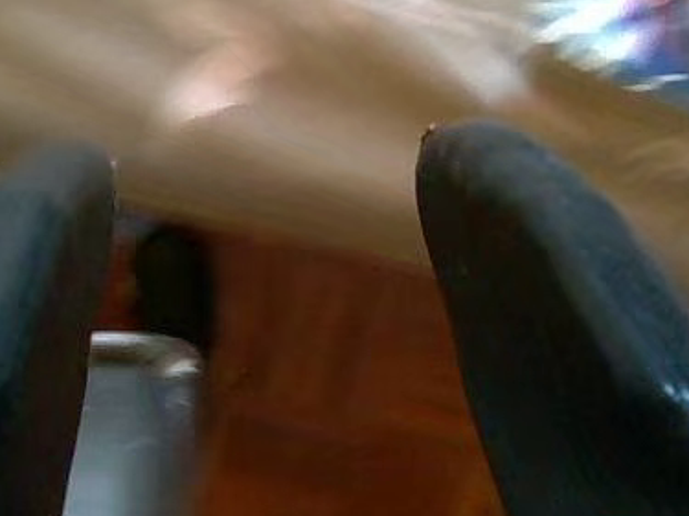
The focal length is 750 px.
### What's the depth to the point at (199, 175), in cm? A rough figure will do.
25 cm.

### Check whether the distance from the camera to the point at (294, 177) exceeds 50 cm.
No.

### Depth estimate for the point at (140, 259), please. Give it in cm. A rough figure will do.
66 cm.

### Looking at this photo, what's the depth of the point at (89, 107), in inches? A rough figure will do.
9 in.

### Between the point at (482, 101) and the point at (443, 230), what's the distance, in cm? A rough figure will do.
15 cm.

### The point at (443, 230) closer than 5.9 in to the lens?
Yes.

